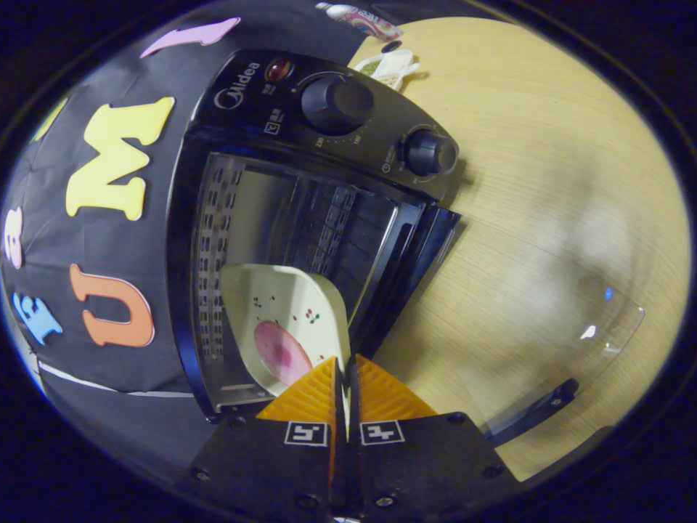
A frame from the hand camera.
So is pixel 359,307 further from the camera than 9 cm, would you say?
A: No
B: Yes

B

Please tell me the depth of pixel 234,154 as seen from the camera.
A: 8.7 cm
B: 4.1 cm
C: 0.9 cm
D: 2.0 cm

A

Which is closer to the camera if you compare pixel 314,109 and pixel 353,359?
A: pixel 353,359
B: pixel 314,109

B

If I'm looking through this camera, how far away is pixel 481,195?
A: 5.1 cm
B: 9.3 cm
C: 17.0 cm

C

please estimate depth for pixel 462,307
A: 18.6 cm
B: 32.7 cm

A

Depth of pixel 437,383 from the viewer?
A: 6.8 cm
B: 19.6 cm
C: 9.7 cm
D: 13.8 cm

B

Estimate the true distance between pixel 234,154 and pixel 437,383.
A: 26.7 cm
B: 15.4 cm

A

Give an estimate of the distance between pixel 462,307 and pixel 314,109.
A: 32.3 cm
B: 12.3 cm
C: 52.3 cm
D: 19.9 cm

D

